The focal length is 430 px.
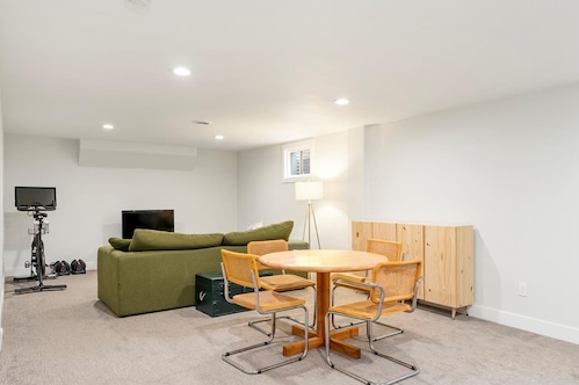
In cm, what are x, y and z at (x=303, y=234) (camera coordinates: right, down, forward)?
(23, 69, 693)

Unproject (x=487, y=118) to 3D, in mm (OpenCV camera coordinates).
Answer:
(2065, -765, 4383)

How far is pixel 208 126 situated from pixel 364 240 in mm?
2666

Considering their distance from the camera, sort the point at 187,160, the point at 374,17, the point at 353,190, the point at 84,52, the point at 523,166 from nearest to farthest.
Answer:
the point at 374,17, the point at 84,52, the point at 523,166, the point at 353,190, the point at 187,160

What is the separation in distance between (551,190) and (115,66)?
3.89 meters

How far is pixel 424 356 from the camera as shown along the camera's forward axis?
3225 mm

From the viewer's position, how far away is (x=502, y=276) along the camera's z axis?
418 centimetres

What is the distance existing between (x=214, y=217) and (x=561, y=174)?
21.1 ft

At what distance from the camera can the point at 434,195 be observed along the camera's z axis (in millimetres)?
4926

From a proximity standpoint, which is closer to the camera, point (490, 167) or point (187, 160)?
point (490, 167)

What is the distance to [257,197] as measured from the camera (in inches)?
330

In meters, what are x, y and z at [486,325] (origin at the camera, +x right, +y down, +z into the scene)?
(1.95, 1.31, 4.08)

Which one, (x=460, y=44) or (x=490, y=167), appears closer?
(x=460, y=44)

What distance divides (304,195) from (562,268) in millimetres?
3518

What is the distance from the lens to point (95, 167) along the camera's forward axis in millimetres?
7655

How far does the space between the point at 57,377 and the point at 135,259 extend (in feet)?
5.09

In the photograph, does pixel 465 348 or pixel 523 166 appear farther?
pixel 523 166

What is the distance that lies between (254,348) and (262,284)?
1.73 feet

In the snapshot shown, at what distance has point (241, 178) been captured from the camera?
8.93 metres

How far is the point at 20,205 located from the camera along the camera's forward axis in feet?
20.7

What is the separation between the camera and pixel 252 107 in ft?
15.6

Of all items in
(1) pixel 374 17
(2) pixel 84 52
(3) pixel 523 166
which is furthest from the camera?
(3) pixel 523 166

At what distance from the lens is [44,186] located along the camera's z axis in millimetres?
7279
